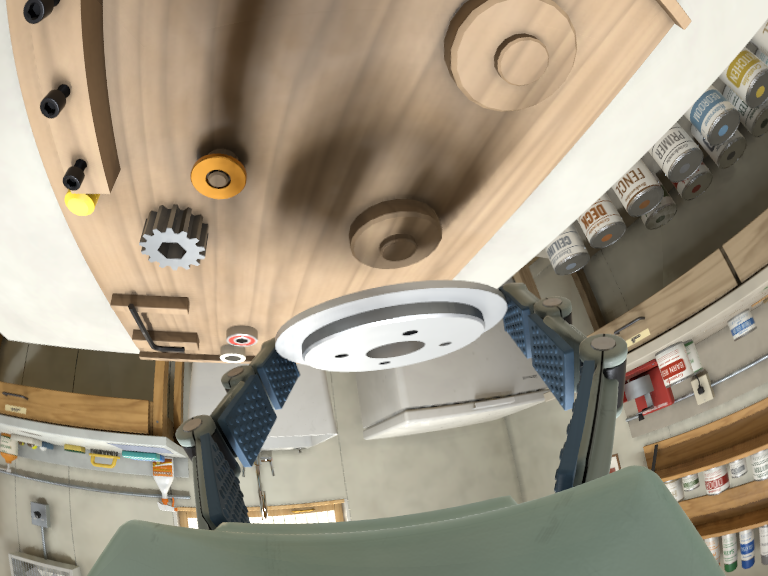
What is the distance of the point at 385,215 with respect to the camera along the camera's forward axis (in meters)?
0.200

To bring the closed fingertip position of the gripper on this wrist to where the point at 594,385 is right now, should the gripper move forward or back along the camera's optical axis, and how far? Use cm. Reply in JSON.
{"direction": "back", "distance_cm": 8.8}

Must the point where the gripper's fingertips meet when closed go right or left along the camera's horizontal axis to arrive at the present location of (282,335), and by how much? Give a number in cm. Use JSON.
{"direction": "left", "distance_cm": 4.6}

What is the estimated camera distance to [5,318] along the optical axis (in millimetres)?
240

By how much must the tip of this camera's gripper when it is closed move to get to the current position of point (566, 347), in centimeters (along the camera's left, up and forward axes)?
(-5.3, 0.8, -6.7)

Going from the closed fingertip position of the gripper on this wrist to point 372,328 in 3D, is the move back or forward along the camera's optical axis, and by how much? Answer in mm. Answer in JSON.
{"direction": "back", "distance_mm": 37}

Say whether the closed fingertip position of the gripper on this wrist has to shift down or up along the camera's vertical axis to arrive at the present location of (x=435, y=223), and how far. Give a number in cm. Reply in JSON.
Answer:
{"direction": "up", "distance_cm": 6.6}

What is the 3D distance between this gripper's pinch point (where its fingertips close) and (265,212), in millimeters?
107

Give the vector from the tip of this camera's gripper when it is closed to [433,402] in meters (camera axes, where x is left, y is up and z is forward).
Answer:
(-0.202, -0.453, 1.259)

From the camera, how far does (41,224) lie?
162 millimetres

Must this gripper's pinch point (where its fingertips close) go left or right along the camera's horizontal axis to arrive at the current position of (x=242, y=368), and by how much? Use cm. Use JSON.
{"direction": "left", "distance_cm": 6.9}

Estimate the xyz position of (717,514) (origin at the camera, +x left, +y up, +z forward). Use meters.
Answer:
(-1.453, -0.987, 0.821)

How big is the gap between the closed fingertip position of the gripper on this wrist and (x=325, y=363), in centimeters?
3.5

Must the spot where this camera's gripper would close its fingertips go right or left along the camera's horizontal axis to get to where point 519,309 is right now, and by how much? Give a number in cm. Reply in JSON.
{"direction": "right", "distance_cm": 5.2}

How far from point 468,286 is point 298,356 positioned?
0.309ft

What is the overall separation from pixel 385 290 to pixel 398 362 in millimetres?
86

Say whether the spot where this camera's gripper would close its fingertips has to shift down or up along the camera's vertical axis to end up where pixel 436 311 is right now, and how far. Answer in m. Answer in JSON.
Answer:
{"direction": "up", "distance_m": 0.018}

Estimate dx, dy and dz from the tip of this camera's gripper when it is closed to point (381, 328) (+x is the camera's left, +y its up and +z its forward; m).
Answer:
(0.006, 0.011, -0.035)

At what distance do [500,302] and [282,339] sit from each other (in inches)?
3.74

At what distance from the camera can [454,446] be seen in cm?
201.3
